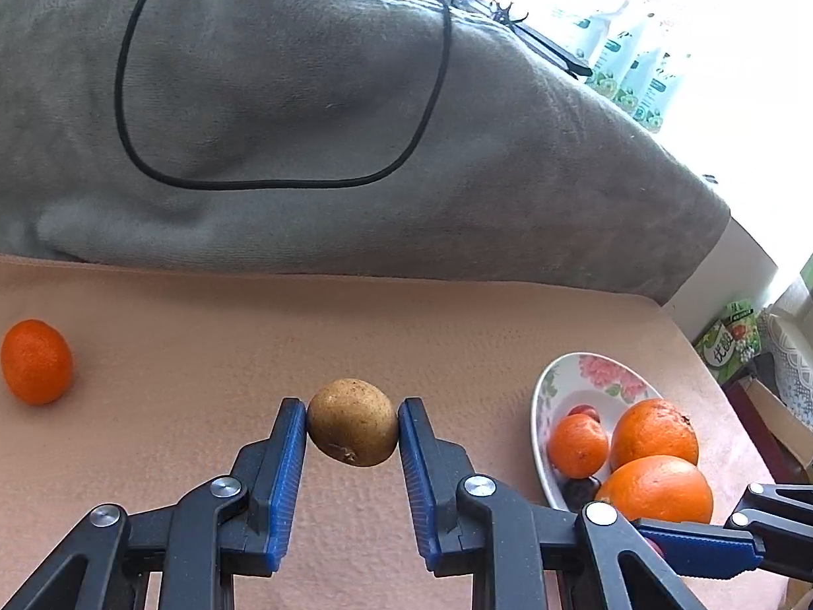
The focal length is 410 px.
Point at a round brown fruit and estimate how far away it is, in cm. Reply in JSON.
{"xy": [351, 419], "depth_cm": 11.3}
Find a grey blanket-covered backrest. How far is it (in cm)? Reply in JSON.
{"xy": [270, 67], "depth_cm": 16.3}
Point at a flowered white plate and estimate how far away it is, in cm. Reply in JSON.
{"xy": [578, 377], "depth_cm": 25.7}
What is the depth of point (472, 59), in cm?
19.3
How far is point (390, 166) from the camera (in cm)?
19.4
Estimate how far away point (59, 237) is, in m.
0.198
